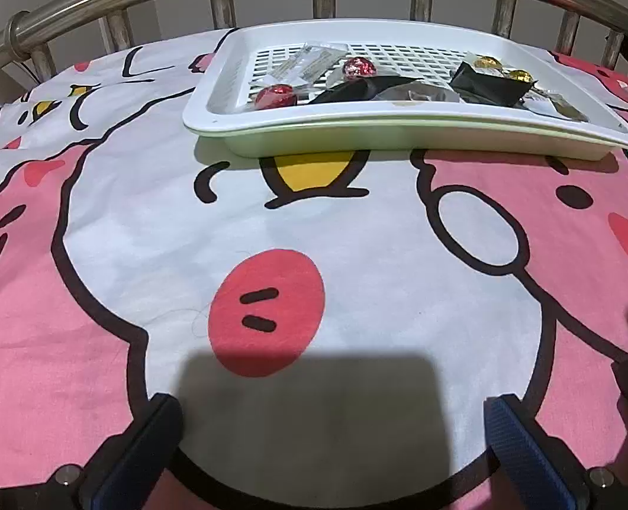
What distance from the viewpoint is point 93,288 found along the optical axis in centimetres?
14.5

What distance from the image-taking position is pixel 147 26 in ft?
1.289

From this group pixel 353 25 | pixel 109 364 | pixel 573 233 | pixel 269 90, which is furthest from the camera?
pixel 353 25

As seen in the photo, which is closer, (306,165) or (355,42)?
(306,165)

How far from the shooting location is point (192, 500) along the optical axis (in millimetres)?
88

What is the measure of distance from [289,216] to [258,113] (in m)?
0.055

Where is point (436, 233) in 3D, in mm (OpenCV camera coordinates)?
(56, -11, 161)

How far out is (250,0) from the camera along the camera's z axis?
398 mm

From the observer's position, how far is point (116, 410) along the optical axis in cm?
10.9

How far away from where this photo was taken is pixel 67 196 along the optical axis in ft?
0.618

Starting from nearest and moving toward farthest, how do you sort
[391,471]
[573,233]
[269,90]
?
1. [391,471]
2. [573,233]
3. [269,90]

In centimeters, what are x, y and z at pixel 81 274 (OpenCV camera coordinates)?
(-11.1, 0.6, 14.9)

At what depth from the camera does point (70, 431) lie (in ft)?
0.334

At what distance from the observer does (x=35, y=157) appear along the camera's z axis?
234 mm

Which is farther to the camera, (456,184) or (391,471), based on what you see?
(456,184)

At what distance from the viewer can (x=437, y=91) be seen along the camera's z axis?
20.5cm

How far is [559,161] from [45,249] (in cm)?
32.6

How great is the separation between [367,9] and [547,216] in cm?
41.9

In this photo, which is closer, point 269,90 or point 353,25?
point 269,90

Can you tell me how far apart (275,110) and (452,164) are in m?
0.105

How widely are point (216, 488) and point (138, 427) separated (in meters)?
0.032

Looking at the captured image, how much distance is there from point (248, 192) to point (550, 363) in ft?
0.525

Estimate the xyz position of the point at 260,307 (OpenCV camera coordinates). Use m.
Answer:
(-0.021, 0.020, 0.138)
